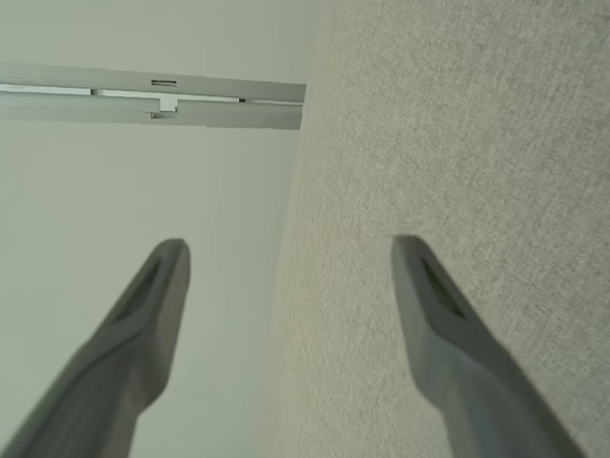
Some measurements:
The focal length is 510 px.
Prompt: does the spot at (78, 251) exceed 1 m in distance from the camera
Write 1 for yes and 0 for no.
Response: 0

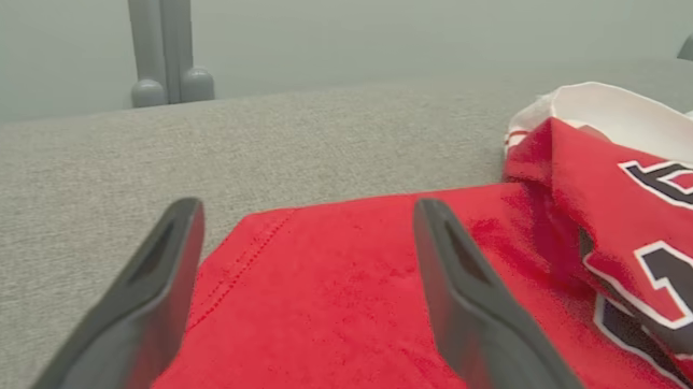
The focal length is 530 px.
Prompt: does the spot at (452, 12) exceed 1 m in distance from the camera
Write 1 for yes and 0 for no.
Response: 0

